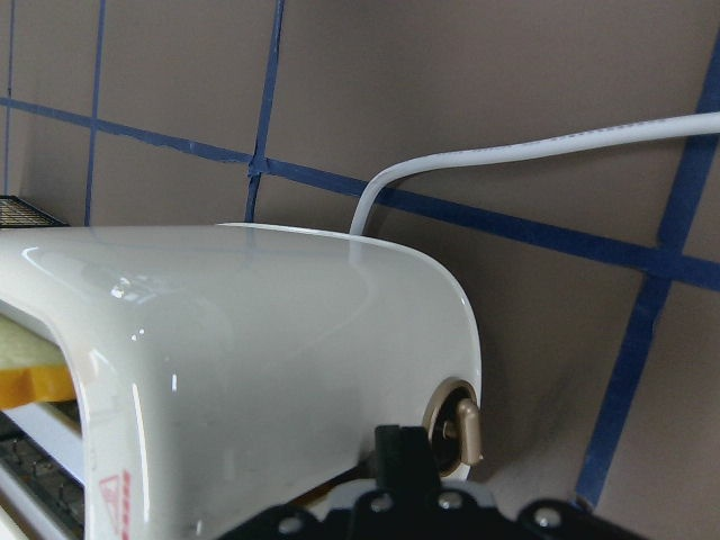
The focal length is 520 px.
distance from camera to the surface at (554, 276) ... 22.0 centimetres
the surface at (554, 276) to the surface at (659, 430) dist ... 7.0 centimetres
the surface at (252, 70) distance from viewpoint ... 33.7 centimetres
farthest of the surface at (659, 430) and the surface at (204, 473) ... the surface at (659, 430)
